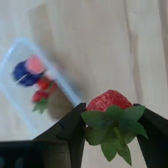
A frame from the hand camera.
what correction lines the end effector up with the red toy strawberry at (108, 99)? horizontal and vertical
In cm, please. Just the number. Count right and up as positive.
(-0.4, 1.5)
